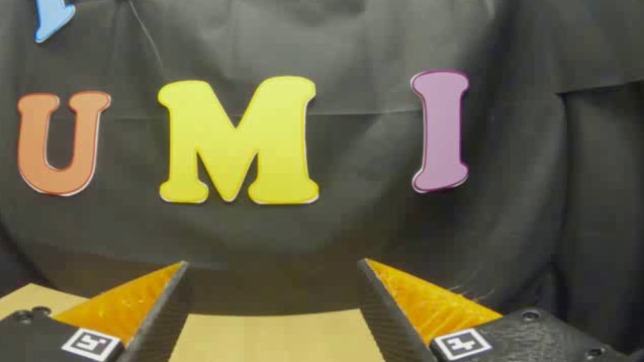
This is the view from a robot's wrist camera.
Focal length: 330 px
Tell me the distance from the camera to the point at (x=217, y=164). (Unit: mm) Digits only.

675

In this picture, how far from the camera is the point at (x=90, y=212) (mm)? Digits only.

638

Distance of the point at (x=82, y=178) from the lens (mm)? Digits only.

631

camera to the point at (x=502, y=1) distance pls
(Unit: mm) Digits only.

714

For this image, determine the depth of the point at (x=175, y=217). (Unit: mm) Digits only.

676

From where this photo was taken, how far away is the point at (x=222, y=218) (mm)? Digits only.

691

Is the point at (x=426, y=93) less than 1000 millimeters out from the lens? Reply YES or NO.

YES

